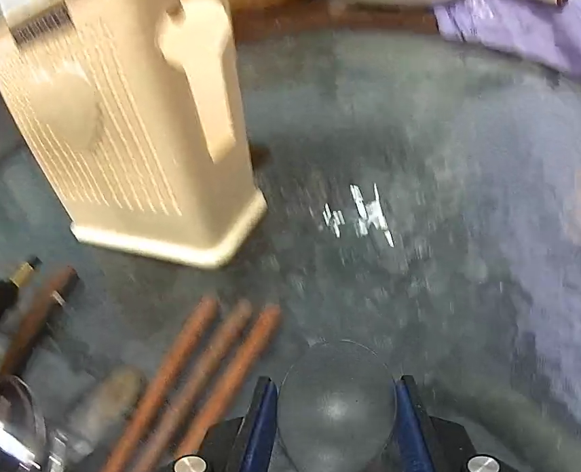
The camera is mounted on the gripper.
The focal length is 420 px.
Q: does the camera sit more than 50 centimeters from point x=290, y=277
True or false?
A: False
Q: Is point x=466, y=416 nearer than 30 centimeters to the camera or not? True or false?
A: True
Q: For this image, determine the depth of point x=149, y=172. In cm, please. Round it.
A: ~19 centimeters
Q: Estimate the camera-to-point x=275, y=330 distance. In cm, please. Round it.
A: ~19 centimeters
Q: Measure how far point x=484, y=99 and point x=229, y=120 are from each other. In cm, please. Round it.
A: ~26 centimeters
